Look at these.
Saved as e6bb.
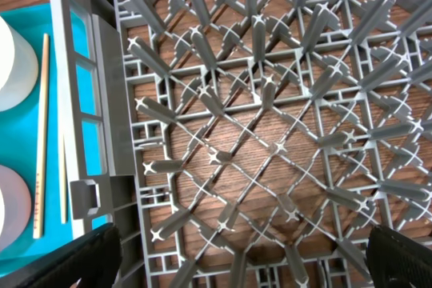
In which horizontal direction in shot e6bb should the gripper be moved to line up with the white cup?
left

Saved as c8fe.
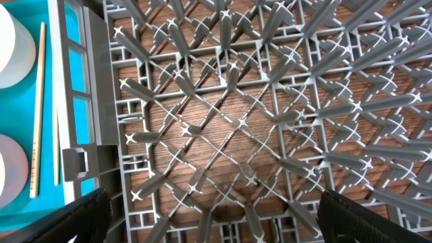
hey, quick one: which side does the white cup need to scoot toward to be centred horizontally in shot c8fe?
right

